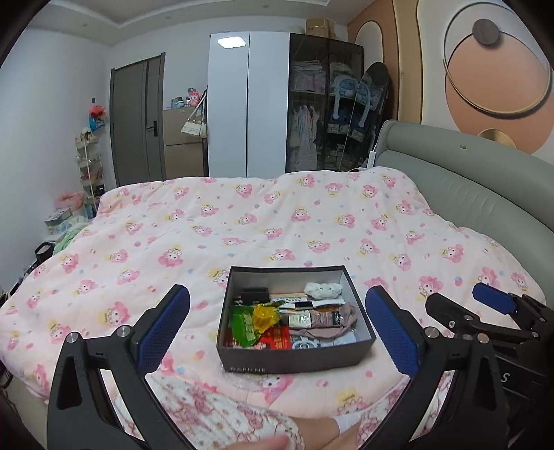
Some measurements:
Query: Would you say the dark cardboard box located at (294, 358) lies more than 14 cm from where the camera is? Write 1 for yes and 0 for no.
Result: 1
Query: The white plush located at (322, 289) from the pink patterned quilt located at (242, 225), distance (cm)? Number only.
Result: 50.0
Query: Find the depth of the red packet located at (275, 339). Use cm. Number only.
Result: 39.8
Query: What distance is the yellow wrapper located at (265, 317) from the camera at (cm)? Number only.
Result: 39.4
